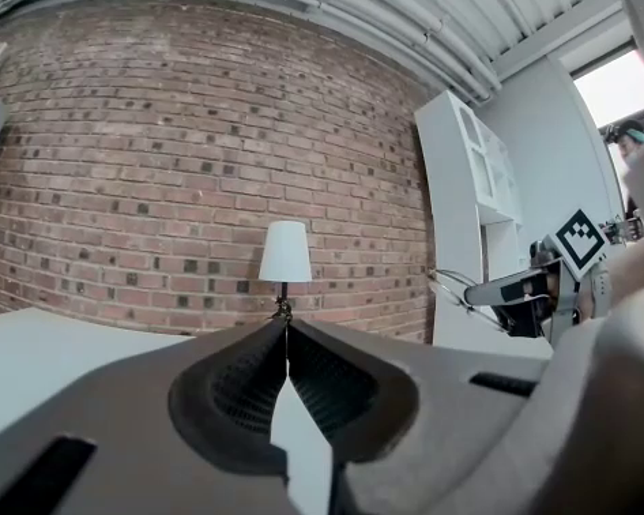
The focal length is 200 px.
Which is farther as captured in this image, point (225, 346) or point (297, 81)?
point (297, 81)

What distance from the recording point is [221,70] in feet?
1.889

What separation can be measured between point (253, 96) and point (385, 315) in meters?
1.125

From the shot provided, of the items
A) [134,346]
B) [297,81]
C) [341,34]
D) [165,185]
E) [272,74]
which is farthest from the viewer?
[341,34]

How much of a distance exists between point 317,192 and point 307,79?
1.972ft

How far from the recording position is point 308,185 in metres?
0.768

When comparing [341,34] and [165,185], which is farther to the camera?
[341,34]

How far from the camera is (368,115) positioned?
94.7 cm

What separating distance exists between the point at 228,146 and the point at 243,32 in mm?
732

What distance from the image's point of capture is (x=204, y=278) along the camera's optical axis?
0.592 m

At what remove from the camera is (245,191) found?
25.63 inches

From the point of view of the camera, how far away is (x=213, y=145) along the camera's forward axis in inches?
23.12

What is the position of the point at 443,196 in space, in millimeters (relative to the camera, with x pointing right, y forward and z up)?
(628, 977, 285)

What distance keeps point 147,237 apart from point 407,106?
161.0cm

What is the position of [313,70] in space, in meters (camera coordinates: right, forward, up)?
(0.000, 0.796, 0.949)

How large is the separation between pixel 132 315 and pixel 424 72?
2.435 meters

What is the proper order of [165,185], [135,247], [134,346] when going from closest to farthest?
[134,346] → [135,247] → [165,185]

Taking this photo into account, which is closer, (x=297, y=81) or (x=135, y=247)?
(x=135, y=247)

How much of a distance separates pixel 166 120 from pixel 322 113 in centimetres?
67.0

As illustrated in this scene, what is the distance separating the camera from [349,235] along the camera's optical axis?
2.812 feet

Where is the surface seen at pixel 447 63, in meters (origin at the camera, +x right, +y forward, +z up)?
(1.085, 1.104, 1.437)

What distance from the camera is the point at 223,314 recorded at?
622 millimetres

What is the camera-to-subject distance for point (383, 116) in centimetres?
100.3
